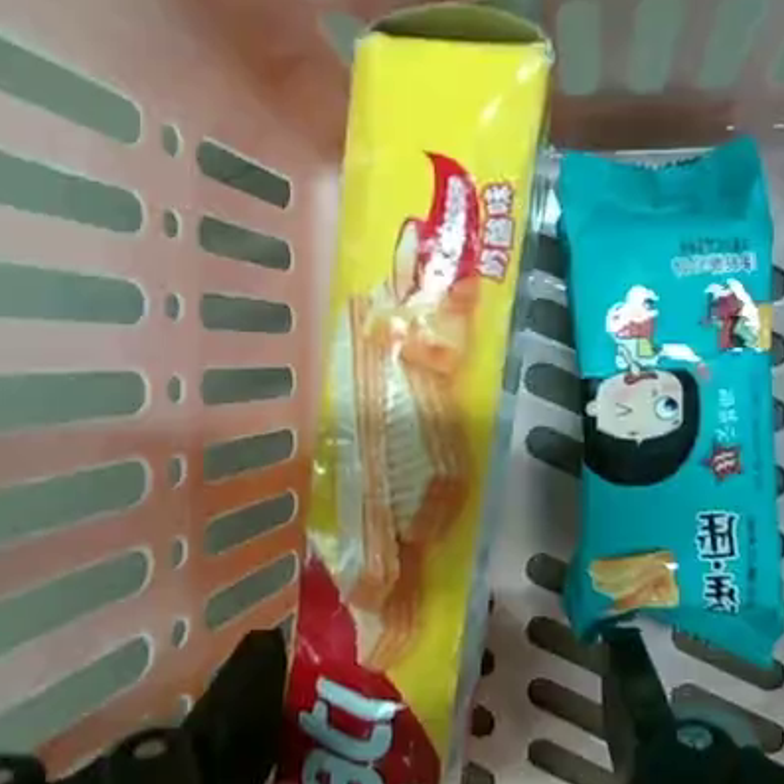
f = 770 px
How far must the end effector move forward until its tips are level with the teal box at column 676, row 419, in inches? Format: JSON

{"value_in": 1.1}

From the jaws, how far left or right is the yellow box at column 421, row 360, in inches? Format: JSON Use signs: + is left.

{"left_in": 0.1}

As the gripper's camera sees it, which way, up or down, to aim at the teal box at column 676, row 419? Format: JSON

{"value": "up"}

Give the horizontal offset in the image from the fingertips to the teal box at column 676, row 419. (in inches) Format: JSON Positive means left.

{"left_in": -2.0}

In the robot's wrist image, does the tool tip move up or down to aim at the yellow box at column 421, row 360? Format: JSON

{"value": "up"}

